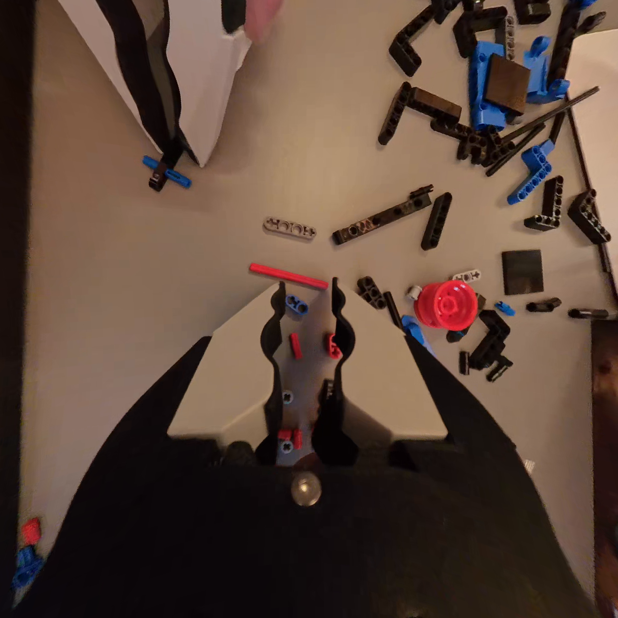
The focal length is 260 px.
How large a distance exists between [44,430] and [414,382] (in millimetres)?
177

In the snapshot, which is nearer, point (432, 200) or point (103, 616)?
point (103, 616)

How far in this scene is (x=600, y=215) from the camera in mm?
204

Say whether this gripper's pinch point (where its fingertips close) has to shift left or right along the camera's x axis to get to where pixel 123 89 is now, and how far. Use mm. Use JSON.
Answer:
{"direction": "left", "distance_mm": 78}

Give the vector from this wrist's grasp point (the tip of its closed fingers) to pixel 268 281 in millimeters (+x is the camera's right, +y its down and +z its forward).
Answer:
(-25, -2, 2)

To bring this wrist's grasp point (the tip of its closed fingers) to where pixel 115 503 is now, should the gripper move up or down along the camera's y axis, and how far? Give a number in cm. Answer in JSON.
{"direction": "down", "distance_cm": 5.3}

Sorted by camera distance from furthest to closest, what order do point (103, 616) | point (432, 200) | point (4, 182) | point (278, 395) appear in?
point (432, 200) → point (4, 182) → point (278, 395) → point (103, 616)

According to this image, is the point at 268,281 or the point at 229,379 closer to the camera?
the point at 229,379

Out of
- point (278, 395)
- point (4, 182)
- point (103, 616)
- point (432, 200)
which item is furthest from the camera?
point (432, 200)

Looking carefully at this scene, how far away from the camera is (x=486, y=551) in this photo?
0.042 meters

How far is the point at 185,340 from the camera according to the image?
0.145m

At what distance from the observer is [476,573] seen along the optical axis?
0.040 metres

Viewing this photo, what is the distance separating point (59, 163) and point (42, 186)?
1.5 cm

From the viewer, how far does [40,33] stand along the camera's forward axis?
12.9cm

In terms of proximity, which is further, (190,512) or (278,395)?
(278,395)

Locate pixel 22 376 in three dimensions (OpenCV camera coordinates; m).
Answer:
(-0.142, 0.033, 0.128)

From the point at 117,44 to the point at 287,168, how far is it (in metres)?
0.085

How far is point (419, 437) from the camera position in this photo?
0.205ft

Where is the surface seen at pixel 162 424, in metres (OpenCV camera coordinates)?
(-0.036, 0.029, 0.064)

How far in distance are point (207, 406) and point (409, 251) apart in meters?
0.155

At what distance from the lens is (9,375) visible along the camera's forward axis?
12.3 centimetres

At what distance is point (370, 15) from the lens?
0.548 feet

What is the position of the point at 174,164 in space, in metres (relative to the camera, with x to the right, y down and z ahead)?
(-0.074, -0.079, 0.142)

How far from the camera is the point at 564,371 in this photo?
7.89 inches

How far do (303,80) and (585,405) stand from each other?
313mm

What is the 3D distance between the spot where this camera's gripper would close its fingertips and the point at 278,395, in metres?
0.089

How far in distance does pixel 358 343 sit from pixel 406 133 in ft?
0.528
